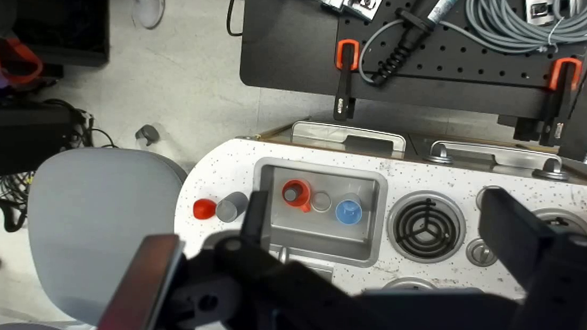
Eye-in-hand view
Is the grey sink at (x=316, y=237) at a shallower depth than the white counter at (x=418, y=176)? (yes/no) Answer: No.
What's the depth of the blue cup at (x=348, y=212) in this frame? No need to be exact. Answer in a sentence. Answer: From the viewpoint of this photo, the blue cup at (x=348, y=212) is 71 centimeters away.
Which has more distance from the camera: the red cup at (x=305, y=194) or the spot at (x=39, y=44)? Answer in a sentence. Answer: Comparing the red cup at (x=305, y=194) and the spot at (x=39, y=44), the more distant object is the spot at (x=39, y=44).
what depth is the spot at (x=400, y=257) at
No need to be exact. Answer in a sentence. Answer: The distance between the lens and the spot at (x=400, y=257) is 70 centimeters.
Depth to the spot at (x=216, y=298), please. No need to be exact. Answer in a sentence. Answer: Relative to the camera, the spot at (x=216, y=298) sits at a depth of 12 centimeters.
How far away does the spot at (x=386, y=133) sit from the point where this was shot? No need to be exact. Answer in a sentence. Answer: Seen from the camera, the spot at (x=386, y=133) lies at a depth of 81 centimeters.
